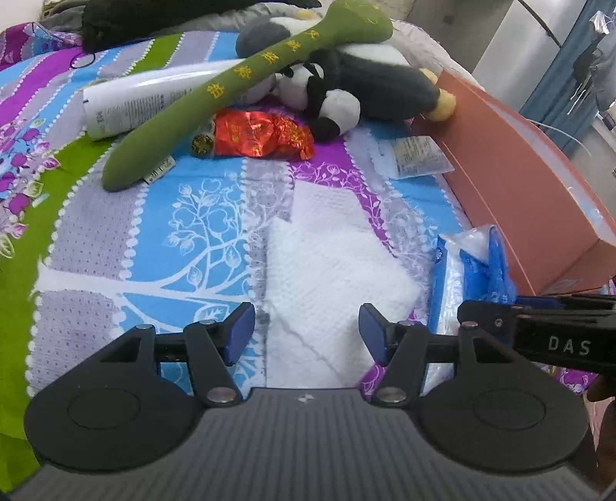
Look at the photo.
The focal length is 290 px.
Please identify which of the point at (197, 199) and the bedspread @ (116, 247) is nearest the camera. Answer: The bedspread @ (116, 247).
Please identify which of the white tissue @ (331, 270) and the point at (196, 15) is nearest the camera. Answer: The white tissue @ (331, 270).
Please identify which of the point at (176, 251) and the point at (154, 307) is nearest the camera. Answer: The point at (154, 307).
